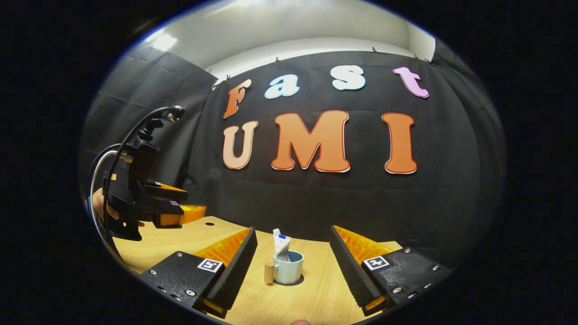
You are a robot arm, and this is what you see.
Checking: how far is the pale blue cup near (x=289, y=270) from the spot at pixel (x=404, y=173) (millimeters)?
564 mm.
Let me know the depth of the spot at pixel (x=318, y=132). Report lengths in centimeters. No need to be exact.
62 cm.
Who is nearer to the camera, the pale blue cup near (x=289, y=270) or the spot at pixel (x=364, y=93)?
The pale blue cup near (x=289, y=270).
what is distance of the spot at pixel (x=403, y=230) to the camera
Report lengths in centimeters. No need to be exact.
43 cm.
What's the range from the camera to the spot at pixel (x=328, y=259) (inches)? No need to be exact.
16 in.
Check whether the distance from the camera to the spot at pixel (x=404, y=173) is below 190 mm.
No.
